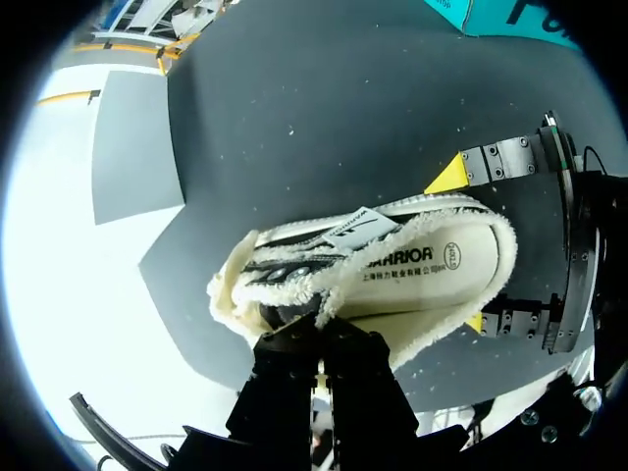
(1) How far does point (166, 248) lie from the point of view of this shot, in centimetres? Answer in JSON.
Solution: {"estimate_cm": 29.4}
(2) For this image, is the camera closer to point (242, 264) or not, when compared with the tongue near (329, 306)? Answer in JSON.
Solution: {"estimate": false}
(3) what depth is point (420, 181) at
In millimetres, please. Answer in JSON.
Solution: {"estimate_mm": 136}
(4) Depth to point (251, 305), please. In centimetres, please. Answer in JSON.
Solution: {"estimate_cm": 13.1}
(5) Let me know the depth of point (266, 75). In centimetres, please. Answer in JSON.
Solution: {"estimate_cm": 15.3}
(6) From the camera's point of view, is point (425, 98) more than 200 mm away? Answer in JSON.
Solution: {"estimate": false}
